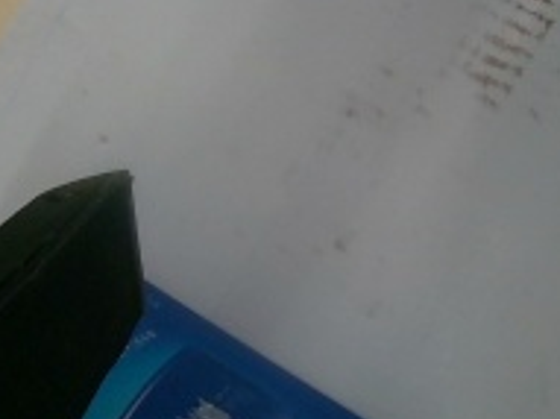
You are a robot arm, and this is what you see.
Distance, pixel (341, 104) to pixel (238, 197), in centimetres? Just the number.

8.1

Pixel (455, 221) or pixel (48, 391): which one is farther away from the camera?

pixel (455, 221)

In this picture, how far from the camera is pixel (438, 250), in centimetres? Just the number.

35.6

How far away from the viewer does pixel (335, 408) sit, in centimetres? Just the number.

36.5

